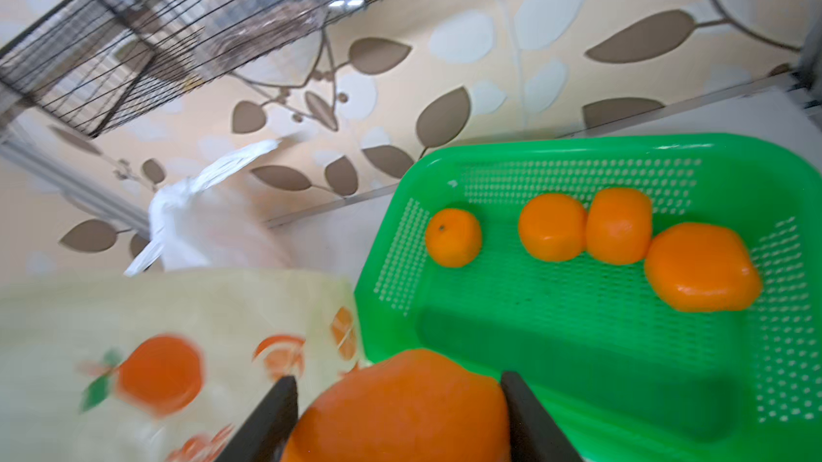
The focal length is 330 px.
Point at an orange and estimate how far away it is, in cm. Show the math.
Position in the image: (401, 437)
Opposite edges: (294, 428), (508, 428)
Apparent span = 508 − 294 = 214 px
Actual span ≈ 5.3 cm
Distance from the camera = focal length × actual span ÷ apparent span = 330 × 5.3 ÷ 214 = 8.2 cm
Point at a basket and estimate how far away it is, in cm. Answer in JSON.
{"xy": [700, 401], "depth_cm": 27.0}
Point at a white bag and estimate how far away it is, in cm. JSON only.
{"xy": [206, 231], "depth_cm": 48.1}
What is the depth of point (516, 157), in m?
0.38
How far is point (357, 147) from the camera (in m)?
0.56
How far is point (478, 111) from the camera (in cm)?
48.6
